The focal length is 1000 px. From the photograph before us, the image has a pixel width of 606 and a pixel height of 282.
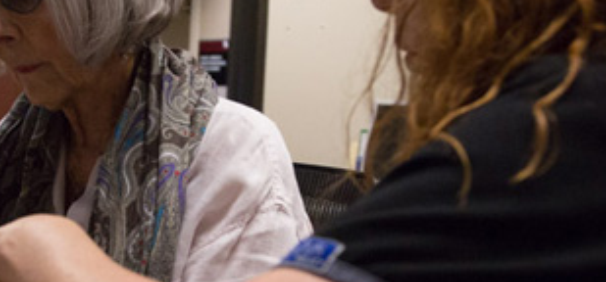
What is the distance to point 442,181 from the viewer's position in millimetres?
572

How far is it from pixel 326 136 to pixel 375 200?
3356mm

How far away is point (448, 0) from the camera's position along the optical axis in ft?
2.25

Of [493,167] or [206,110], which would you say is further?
[206,110]

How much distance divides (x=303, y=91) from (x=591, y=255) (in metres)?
3.48

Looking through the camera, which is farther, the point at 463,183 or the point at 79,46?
the point at 79,46

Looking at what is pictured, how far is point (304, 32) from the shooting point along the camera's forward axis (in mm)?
4023

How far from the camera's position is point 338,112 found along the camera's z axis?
3910mm

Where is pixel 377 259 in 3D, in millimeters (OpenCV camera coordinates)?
(40, 65, 561)

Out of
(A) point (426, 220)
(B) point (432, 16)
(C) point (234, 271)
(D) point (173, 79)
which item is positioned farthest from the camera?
(D) point (173, 79)

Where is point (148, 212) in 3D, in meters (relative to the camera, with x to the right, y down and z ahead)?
(-0.20, 0.09, 1.29)

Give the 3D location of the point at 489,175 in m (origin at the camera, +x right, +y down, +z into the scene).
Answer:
(0.10, 0.02, 0.57)

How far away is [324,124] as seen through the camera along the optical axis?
3947mm

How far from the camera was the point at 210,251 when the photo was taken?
125 centimetres

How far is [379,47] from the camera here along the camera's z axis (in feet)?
2.81

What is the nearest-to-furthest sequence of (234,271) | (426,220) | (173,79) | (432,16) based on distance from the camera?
1. (426,220)
2. (432,16)
3. (234,271)
4. (173,79)

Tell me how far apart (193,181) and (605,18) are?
2.48 ft

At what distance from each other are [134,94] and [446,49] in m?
0.82

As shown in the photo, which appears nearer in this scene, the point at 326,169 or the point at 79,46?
the point at 79,46

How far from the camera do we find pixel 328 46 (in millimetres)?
3952

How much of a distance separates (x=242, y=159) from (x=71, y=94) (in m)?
0.32

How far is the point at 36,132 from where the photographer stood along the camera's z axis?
5.02ft

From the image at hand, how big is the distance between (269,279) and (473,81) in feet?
0.61
